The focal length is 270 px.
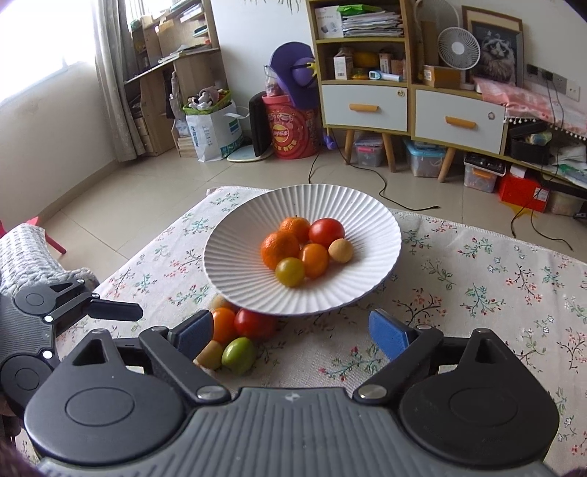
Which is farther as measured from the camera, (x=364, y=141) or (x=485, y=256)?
(x=364, y=141)

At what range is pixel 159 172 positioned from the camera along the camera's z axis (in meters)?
1.60

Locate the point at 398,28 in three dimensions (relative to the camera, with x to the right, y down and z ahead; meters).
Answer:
(0.382, -0.785, 0.674)

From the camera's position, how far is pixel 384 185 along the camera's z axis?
41.23 inches

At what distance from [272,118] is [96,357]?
4.488 feet

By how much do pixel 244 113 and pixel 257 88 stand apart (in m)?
0.19

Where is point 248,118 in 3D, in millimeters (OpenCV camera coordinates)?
(-254, -781, 1484)

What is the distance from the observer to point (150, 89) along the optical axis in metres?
1.63

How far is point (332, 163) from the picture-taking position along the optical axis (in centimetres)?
124.1

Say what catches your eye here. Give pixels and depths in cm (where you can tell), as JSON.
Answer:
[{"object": "grey knitted cloth", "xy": [22, 253]}, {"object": "white ribbed bowl", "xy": [367, 279], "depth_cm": 23.3}]

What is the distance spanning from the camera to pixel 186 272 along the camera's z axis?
1.090ft

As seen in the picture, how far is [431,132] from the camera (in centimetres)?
88.2

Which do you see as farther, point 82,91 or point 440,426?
point 82,91

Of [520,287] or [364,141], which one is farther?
[364,141]

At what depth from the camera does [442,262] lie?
0.27m

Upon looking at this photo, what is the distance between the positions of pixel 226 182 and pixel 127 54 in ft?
5.52

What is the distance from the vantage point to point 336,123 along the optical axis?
1067 mm

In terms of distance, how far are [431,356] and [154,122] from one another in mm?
2278
